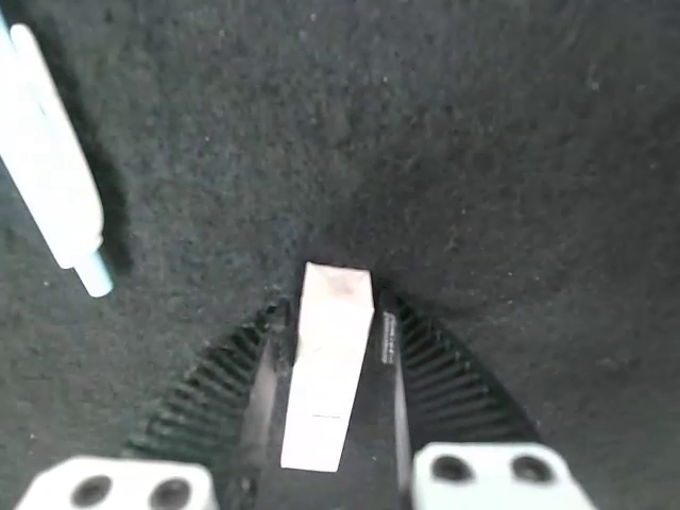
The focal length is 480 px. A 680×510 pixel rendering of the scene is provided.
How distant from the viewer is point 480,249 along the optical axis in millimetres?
110

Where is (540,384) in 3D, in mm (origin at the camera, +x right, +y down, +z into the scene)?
(55, 36, 129)

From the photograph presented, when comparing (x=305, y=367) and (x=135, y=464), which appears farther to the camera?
(x=305, y=367)

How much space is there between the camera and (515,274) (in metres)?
0.11

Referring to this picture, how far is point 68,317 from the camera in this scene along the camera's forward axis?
5.28 inches

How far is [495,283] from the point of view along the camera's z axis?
0.375 ft

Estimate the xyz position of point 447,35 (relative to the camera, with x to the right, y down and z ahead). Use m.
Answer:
(0.021, -0.039, 0.088)

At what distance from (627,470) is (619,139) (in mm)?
104

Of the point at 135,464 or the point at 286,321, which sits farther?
the point at 286,321

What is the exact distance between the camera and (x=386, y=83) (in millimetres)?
93

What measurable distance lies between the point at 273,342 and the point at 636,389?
0.313 ft

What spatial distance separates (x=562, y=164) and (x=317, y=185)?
0.05m

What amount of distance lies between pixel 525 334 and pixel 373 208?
5.1 centimetres

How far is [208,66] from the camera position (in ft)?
0.31

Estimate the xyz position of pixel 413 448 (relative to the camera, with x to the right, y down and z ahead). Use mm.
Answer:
(14, 34, 83)

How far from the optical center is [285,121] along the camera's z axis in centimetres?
9.9

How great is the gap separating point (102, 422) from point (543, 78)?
159 millimetres

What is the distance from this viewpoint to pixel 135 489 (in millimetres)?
73

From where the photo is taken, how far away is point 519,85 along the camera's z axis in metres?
0.09

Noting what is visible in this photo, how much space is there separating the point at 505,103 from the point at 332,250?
4.8 cm
